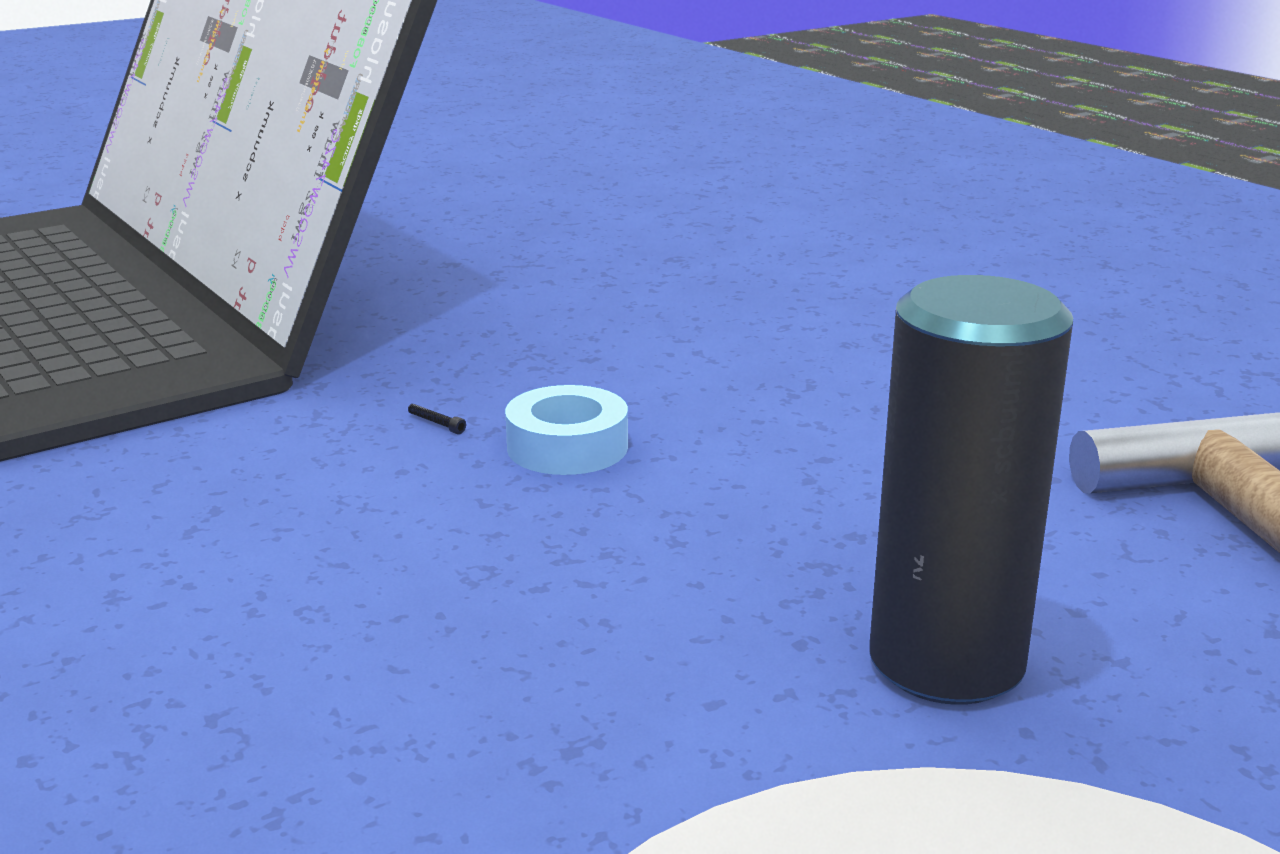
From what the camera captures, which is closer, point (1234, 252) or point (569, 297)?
point (569, 297)

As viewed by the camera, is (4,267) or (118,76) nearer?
(4,267)

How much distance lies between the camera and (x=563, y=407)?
66.3cm

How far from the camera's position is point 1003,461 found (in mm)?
435

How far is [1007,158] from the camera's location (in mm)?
1120

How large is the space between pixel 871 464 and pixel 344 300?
0.345m

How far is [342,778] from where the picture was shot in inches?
17.43

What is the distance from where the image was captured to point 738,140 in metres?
1.173

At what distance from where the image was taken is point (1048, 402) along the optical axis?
1.421ft

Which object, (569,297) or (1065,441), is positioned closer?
(1065,441)

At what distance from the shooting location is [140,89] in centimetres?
92.6

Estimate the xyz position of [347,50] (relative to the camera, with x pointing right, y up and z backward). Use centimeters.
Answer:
(-14.6, 18.8, -72.2)

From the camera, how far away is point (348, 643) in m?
0.510

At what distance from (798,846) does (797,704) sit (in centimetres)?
8.3

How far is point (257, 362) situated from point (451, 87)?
0.707 m

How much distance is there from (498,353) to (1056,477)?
293mm

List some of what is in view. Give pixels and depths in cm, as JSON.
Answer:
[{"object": "bolt", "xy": [439, 418], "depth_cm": 67.0}, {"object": "can", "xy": [966, 484], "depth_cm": 43.8}]

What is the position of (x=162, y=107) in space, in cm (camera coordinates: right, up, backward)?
(-29.5, 19.7, -89.1)
